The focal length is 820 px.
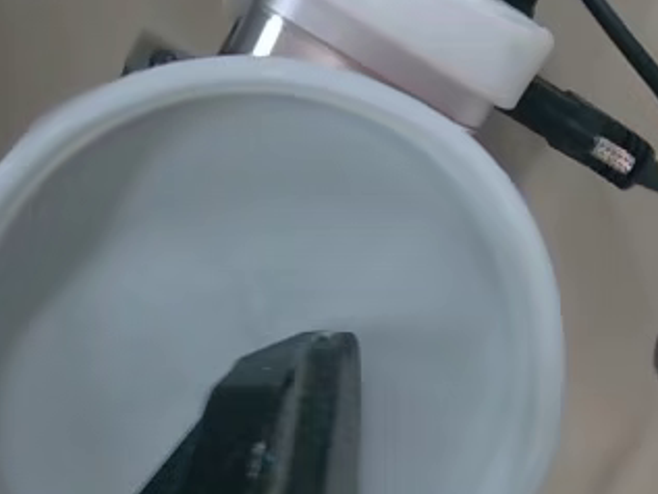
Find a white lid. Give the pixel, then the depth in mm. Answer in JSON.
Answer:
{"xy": [158, 283], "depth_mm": 98}

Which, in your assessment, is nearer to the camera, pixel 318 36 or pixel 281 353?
pixel 281 353

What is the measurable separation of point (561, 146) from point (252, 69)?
0.09 m

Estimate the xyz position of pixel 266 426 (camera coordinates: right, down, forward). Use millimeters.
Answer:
(-5, 16, 71)

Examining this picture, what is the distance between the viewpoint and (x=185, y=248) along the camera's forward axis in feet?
0.32

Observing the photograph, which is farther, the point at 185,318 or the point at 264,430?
the point at 185,318

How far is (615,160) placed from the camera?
0.15 meters

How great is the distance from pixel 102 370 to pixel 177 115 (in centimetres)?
3.2

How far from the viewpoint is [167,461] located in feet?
0.23

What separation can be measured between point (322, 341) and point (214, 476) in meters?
0.03

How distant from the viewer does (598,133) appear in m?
0.15

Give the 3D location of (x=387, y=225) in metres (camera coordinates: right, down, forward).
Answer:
(0.007, -0.002, 0.096)

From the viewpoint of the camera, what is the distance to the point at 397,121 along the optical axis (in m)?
0.09

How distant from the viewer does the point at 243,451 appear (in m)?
0.07

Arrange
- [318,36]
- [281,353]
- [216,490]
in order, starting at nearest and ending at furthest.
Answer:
[216,490] → [281,353] → [318,36]

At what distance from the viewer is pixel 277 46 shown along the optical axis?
126 millimetres

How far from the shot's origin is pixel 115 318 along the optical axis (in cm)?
9.7

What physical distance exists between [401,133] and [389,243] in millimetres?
15
